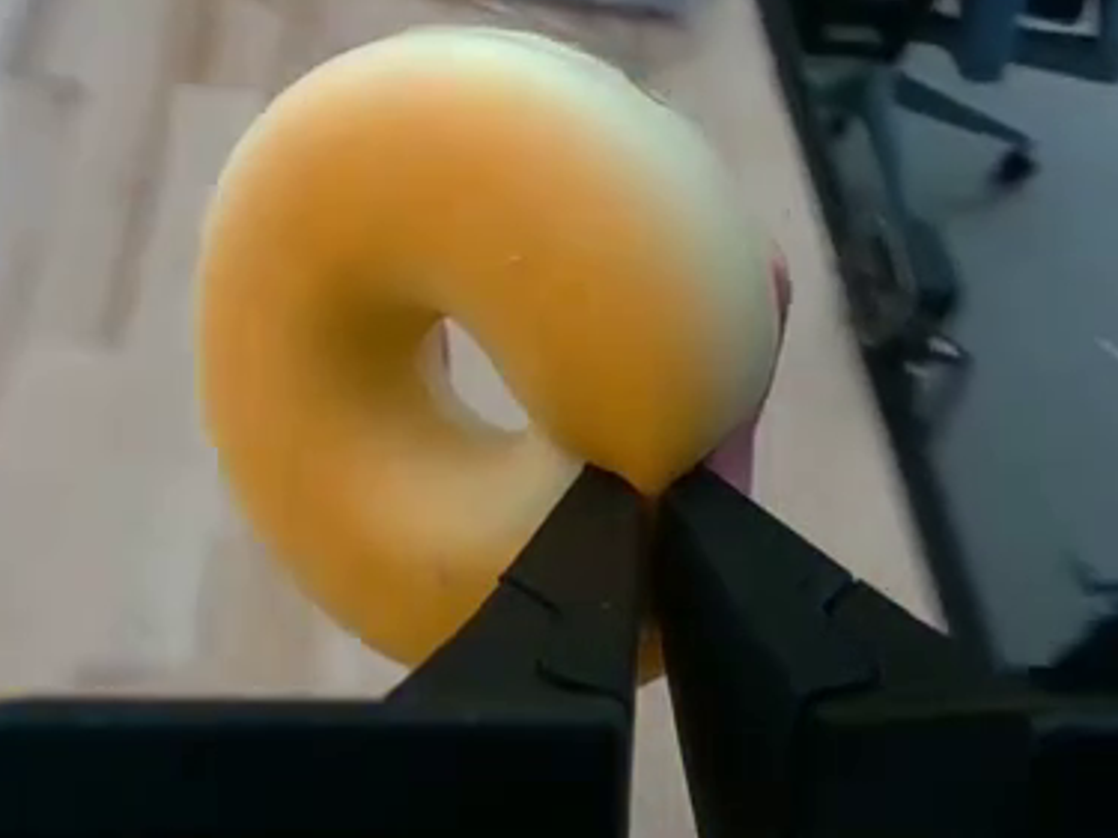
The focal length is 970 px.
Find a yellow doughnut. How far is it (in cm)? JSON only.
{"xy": [469, 183], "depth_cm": 9.8}
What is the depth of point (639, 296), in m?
0.09
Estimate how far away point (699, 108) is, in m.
0.53
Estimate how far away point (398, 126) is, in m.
0.10
